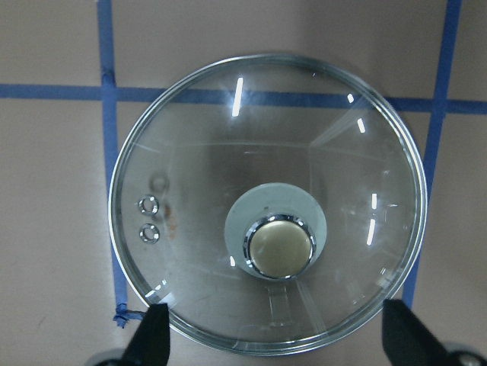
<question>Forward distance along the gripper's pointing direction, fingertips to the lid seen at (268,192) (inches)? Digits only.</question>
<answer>2.9</answer>
